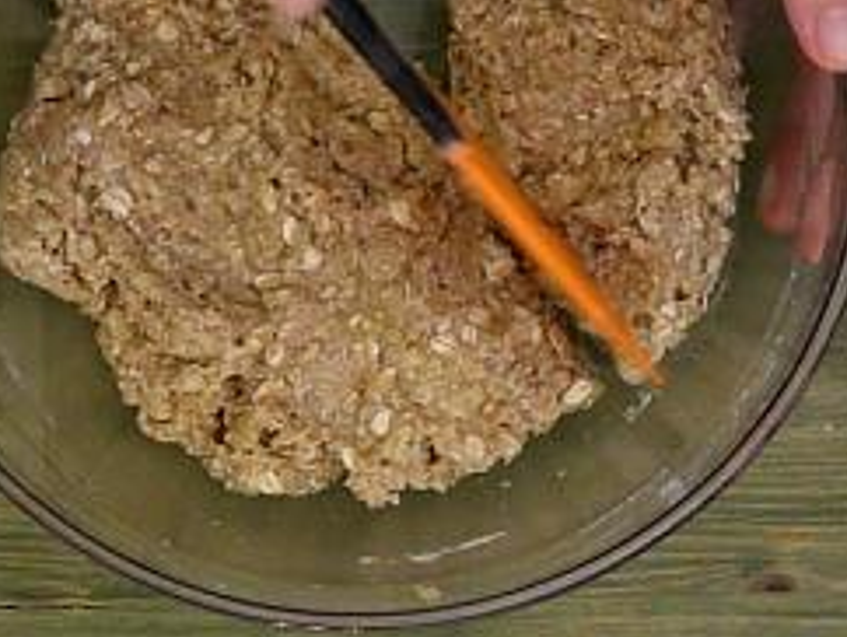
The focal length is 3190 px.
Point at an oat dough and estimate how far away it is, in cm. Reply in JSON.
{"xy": [344, 197], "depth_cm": 77.8}
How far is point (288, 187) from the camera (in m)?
0.776
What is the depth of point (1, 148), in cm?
80.5
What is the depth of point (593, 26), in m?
0.781
